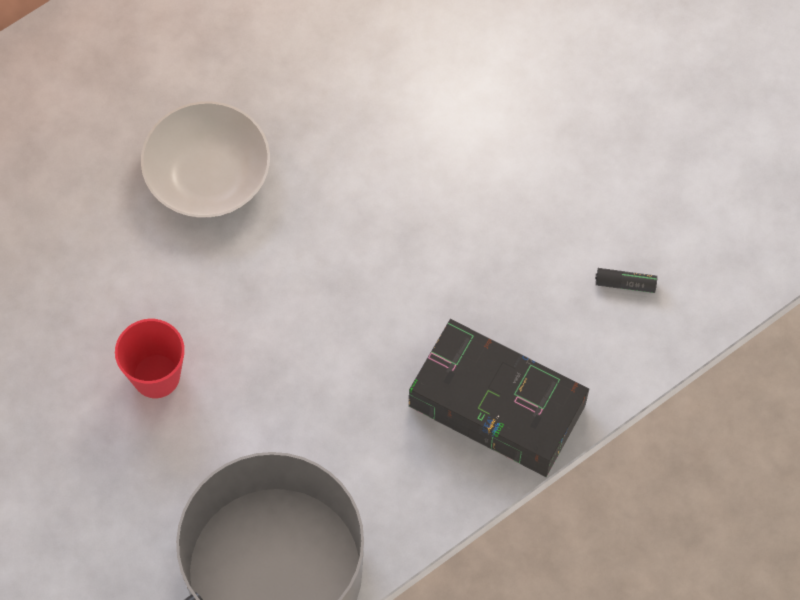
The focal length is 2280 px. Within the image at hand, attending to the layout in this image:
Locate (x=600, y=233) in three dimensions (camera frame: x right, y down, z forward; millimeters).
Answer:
(237, -79, 2690)

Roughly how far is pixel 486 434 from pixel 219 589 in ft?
1.125

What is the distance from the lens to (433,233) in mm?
2689

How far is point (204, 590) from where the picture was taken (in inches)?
99.04

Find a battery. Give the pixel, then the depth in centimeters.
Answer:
[626,280], 264.5 centimeters

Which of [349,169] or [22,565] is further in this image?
[349,169]

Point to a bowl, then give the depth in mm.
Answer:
(205, 159), 2720 mm

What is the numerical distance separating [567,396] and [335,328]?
0.288 m

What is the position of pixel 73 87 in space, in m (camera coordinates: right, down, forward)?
(-0.396, -0.258, 2.761)

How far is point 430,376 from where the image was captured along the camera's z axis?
2.557m

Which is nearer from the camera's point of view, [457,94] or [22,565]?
[22,565]

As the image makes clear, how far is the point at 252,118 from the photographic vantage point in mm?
2700

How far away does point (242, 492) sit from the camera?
8.359 feet

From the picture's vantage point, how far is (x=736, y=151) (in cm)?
273.2

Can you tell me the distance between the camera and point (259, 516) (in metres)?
2.549

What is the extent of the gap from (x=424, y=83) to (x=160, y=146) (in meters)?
0.330

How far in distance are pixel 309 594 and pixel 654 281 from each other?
1.777 feet

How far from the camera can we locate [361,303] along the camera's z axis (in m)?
2.654

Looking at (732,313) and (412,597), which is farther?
(412,597)
